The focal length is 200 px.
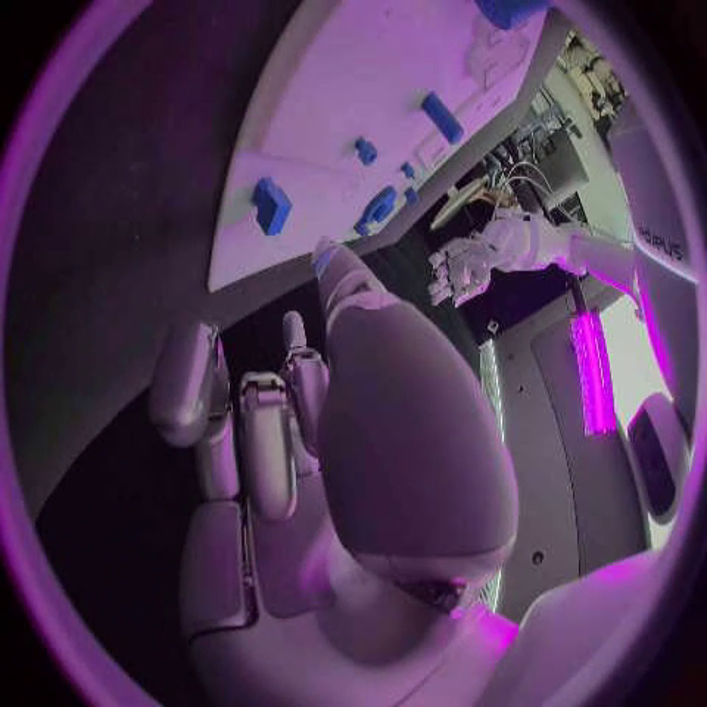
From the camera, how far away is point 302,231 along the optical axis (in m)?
0.195

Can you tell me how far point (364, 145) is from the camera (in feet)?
0.366

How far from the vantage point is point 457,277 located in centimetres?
36.3

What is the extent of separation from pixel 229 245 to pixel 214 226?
0.065 feet

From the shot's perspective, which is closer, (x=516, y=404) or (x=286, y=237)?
(x=286, y=237)

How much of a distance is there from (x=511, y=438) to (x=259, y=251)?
207.2 cm

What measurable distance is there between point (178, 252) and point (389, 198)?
263mm

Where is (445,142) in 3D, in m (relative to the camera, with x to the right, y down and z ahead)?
(0.141, -0.245, 0.206)

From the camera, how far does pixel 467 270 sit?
0.351m

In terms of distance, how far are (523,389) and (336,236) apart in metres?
2.249

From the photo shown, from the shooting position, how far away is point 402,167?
215 mm

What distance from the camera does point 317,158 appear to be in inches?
4.27

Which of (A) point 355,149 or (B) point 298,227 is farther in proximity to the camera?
(B) point 298,227

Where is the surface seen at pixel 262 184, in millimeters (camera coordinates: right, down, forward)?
(-54, -84, 101)

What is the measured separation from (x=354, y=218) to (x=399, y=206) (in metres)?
0.172

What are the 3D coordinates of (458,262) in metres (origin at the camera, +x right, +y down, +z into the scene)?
(0.232, -0.150, 0.364)

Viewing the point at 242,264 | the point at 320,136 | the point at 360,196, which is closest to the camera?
the point at 320,136

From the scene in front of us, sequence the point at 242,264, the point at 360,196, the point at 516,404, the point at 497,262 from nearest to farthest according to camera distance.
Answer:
the point at 242,264
the point at 360,196
the point at 497,262
the point at 516,404

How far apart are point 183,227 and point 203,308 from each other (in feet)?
0.314

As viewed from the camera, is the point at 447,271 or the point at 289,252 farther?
the point at 447,271

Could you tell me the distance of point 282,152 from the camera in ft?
0.290

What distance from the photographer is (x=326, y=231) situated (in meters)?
0.239

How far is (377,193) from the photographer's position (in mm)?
245
